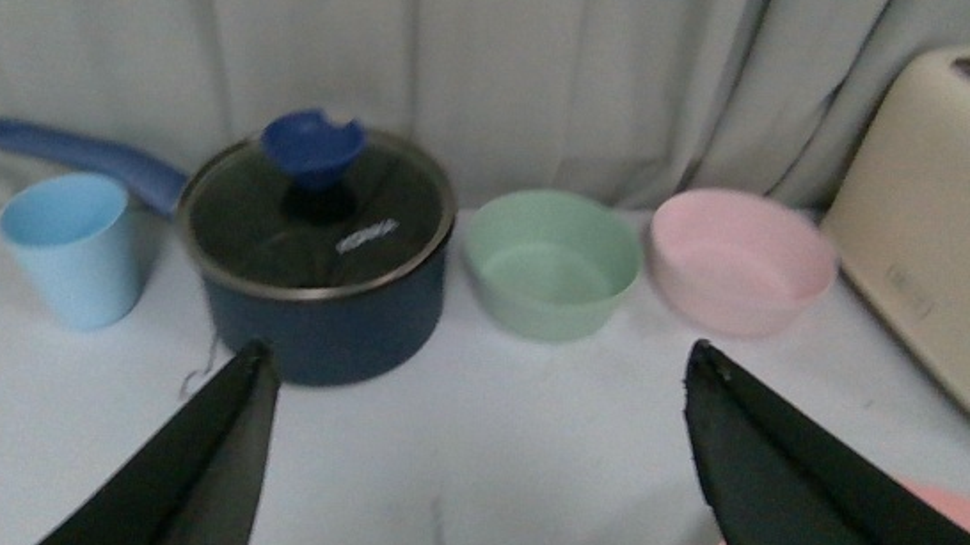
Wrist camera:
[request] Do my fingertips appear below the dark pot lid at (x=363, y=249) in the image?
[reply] yep
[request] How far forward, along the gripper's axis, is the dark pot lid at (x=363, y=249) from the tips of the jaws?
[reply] around 26.2 centimeters
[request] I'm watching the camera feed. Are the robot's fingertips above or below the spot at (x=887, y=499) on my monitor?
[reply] above
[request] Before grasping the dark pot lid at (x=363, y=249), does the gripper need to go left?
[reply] yep
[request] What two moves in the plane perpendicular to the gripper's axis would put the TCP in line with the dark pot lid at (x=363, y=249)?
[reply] left: 3.0 centimeters, down: 16.2 centimeters
